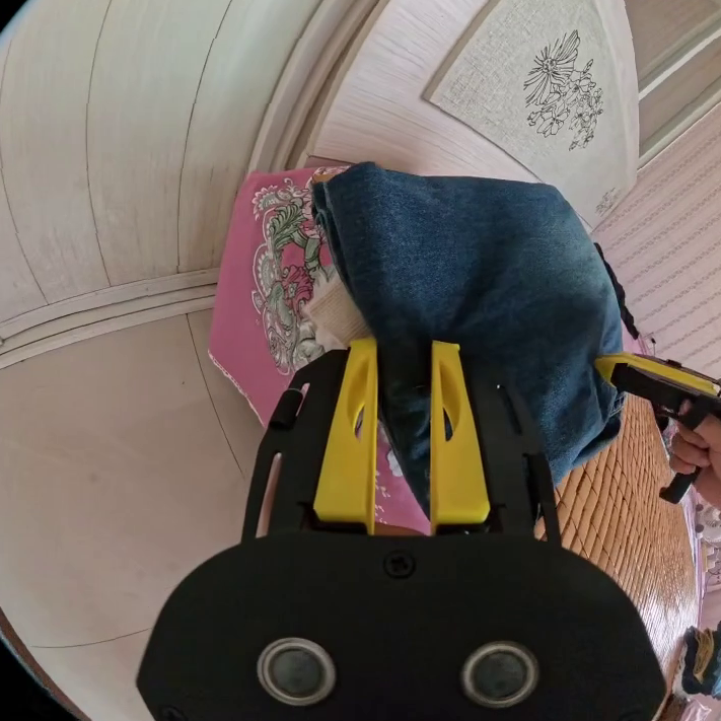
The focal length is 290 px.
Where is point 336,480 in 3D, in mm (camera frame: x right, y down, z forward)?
(-7, 31, 72)

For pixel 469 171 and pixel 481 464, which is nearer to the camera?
pixel 481 464

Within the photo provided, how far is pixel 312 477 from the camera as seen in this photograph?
7.3cm

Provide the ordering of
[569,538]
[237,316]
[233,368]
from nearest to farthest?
[569,538] → [237,316] → [233,368]

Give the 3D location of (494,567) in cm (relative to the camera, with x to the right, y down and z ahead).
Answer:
(2.4, 4.1, 4.4)

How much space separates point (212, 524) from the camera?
1.705ft

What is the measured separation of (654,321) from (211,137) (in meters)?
2.42

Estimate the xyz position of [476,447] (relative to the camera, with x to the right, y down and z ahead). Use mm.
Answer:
(32, 25, 74)

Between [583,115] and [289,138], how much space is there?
660 millimetres

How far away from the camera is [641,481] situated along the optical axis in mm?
369

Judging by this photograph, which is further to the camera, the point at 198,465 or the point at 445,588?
the point at 198,465

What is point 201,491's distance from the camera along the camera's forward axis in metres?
0.54

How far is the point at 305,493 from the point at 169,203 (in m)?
0.63

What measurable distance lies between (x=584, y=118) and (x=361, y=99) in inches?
23.32

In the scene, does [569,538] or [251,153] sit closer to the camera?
[569,538]

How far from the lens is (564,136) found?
41.9 centimetres

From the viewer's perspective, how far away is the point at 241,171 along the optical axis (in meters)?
0.47

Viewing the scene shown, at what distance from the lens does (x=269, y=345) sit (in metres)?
0.34

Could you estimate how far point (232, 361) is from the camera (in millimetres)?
462

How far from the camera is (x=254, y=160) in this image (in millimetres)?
431

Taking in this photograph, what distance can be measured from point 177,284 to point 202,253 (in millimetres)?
108

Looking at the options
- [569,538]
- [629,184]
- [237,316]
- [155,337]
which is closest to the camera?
[569,538]

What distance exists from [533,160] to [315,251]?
61.0cm
